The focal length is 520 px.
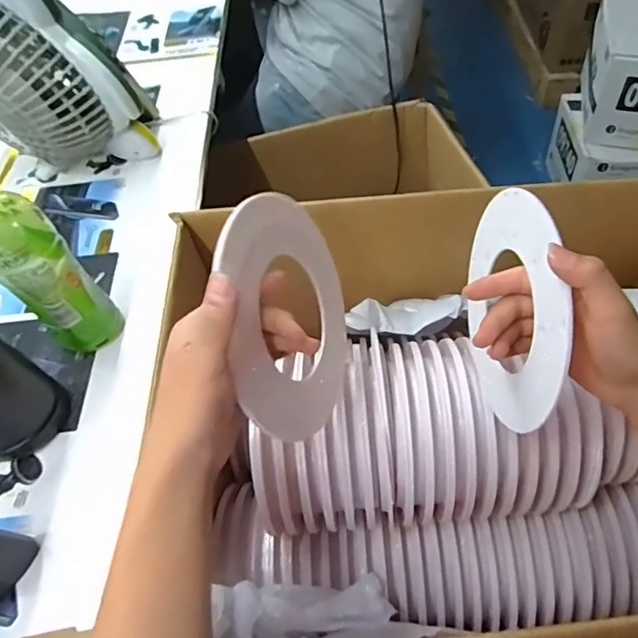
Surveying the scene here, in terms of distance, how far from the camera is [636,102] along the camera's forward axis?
126.4 cm

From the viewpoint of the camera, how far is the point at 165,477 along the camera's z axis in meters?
0.325

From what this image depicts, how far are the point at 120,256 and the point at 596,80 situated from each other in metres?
1.339

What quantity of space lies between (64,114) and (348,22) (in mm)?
639

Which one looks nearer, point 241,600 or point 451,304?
point 241,600

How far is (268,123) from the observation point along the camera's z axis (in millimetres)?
1116

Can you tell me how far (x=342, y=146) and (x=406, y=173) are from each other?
14.8 cm

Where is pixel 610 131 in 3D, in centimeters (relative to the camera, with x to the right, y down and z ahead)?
(81.0, -51.8, 134.3)

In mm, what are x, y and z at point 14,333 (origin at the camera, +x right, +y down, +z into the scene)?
(-322, 16, 608)

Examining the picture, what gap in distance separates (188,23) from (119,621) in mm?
993

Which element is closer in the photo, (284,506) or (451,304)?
(284,506)

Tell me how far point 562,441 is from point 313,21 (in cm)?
97.9

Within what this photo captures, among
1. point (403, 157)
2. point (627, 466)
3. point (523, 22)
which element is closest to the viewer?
point (627, 466)

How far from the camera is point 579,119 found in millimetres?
1482

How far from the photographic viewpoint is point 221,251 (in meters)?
0.352

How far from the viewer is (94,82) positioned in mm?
654

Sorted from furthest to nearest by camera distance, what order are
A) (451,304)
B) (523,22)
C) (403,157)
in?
(523,22)
(403,157)
(451,304)

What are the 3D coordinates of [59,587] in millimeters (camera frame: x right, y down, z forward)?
(-206, 220, 451)

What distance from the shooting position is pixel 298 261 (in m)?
0.436

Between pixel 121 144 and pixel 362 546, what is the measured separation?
61.2 centimetres

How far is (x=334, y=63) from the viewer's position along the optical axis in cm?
107.0

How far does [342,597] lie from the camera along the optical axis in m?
0.514

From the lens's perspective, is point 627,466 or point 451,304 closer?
point 627,466
